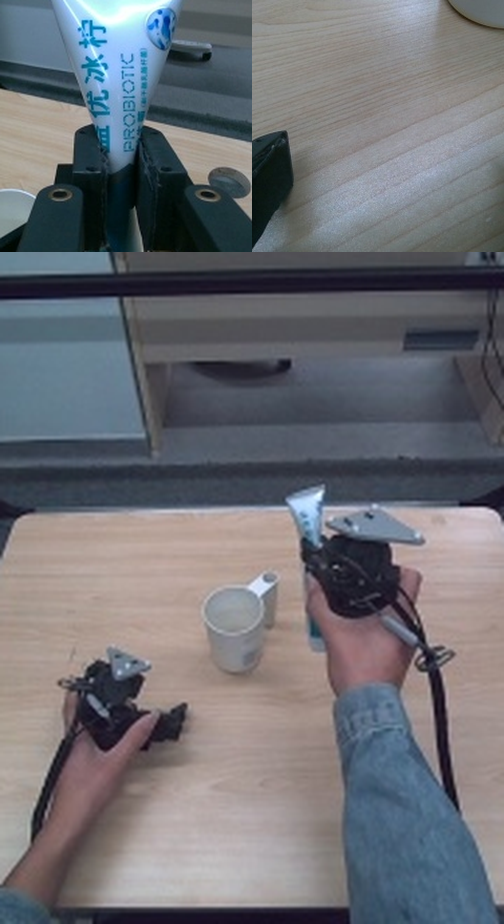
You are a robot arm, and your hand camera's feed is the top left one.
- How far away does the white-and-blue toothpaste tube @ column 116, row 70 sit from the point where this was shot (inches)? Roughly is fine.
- 3 inches.
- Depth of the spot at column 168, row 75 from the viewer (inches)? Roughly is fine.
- 69 inches.
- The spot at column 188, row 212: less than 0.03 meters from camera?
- No.
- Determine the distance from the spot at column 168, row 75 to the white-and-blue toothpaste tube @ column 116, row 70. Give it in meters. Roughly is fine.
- 1.70 meters.
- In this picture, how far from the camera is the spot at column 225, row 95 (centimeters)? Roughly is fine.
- 160 centimeters.
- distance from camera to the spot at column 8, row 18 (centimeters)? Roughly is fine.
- 147 centimeters.
